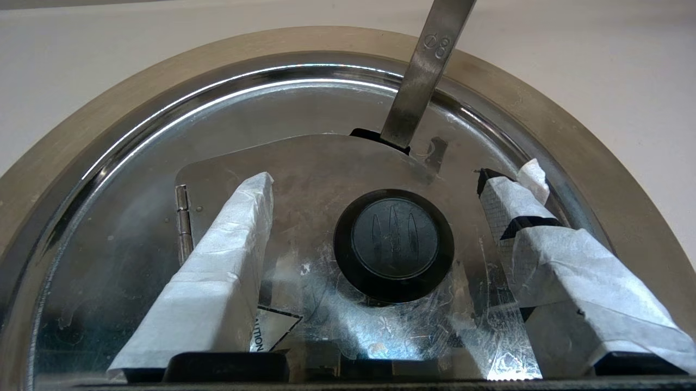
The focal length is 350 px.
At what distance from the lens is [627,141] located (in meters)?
0.163

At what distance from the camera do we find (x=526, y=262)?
0.066m

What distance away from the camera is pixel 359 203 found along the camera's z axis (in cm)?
12.4

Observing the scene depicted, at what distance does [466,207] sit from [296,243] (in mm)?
53

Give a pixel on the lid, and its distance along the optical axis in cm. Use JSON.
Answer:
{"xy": [305, 163], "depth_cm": 11.1}

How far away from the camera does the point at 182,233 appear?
13.4 cm

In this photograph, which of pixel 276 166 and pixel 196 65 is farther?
pixel 196 65

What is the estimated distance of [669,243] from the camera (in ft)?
0.444

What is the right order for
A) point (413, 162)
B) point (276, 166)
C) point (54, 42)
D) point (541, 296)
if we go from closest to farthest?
point (541, 296)
point (276, 166)
point (413, 162)
point (54, 42)

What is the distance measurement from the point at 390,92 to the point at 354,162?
0.236ft

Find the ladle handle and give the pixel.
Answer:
[424,70]

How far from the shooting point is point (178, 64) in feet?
0.606

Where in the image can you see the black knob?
[393, 239]

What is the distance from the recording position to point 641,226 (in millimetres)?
138

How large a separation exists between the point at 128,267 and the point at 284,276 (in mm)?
86

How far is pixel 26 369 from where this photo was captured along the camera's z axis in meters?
0.120

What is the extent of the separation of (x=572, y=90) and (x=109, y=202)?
0.754 ft

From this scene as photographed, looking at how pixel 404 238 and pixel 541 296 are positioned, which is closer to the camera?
pixel 541 296

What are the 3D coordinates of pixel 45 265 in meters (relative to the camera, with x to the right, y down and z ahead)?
(-0.117, 0.027, 0.134)

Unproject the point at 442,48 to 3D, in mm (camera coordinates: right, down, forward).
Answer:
(37, -59, 139)
